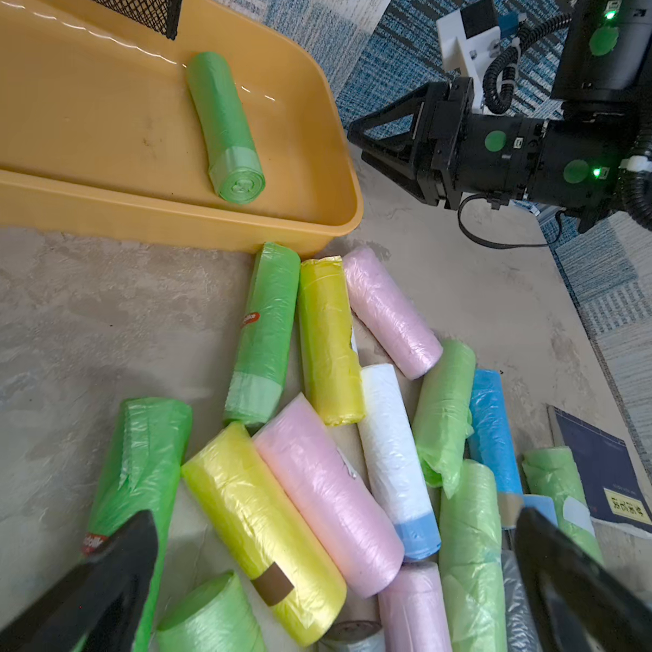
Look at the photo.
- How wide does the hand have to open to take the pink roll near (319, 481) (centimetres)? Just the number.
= 4.6
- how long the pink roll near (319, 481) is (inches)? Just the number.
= 5.2
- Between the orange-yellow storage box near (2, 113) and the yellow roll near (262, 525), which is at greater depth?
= orange-yellow storage box
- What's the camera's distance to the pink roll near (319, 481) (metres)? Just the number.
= 0.248
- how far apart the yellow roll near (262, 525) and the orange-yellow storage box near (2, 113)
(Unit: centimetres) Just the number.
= 33.9
